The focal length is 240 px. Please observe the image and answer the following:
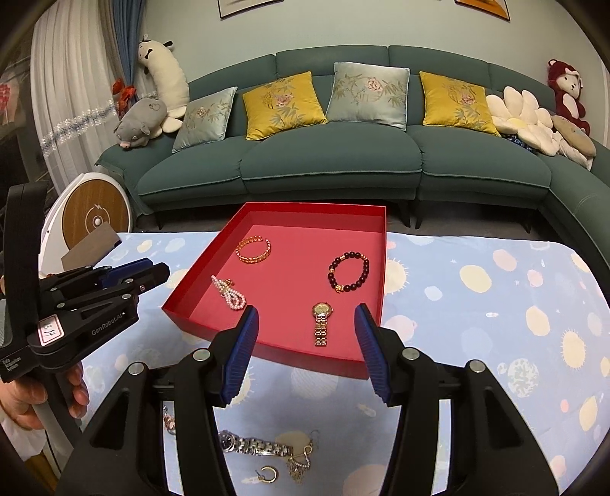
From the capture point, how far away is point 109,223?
93.9 centimetres

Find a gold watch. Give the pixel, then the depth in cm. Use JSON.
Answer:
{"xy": [321, 323], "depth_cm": 24.7}

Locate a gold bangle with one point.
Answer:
[254,250]

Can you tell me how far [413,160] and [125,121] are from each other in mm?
1481

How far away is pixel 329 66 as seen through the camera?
3.570 feet

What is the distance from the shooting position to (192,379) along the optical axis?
6.1 cm

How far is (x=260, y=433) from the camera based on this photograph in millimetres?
164

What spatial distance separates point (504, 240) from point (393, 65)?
1293 mm

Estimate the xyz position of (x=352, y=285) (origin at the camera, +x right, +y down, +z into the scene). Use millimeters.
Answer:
(59, 48, 284)

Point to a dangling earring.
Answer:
[299, 462]

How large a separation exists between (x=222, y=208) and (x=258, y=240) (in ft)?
3.663

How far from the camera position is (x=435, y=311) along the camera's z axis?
238 mm

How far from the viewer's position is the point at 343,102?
3.340ft

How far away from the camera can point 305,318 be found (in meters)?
0.264

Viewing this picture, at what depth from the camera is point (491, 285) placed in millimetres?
244

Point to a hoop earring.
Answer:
[269,474]

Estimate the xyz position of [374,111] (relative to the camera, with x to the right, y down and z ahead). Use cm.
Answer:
(33.6, -66.2, 96.8)

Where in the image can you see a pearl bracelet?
(229, 293)

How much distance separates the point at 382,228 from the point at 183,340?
12.84 inches

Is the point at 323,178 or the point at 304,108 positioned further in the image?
the point at 304,108

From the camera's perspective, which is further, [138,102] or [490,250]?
[138,102]

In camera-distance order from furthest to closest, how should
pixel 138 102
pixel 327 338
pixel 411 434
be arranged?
1. pixel 138 102
2. pixel 327 338
3. pixel 411 434

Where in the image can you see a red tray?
(376, 305)
